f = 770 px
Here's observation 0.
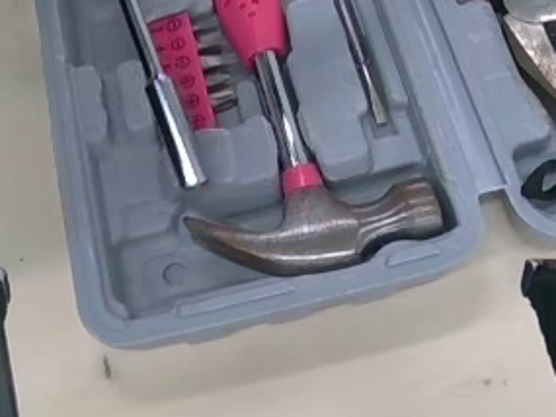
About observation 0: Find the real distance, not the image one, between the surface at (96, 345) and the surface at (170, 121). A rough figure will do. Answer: 3 inches
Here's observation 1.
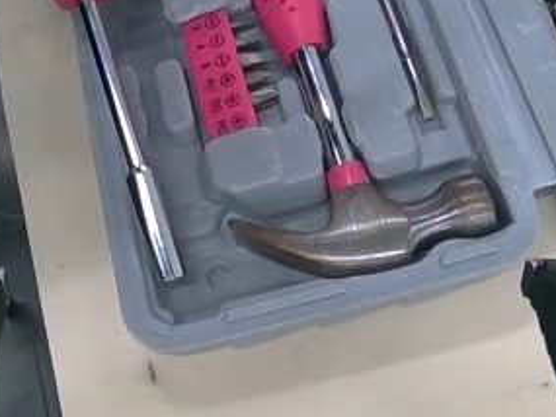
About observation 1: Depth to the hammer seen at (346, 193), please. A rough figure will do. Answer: 9 inches
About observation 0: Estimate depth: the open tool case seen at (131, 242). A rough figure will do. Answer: 9 inches
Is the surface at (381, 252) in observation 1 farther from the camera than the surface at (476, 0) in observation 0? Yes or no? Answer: no
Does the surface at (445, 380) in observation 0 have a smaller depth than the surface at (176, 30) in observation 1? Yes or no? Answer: yes
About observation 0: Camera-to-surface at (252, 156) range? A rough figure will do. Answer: 9 inches
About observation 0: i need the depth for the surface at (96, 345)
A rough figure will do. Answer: 9 inches
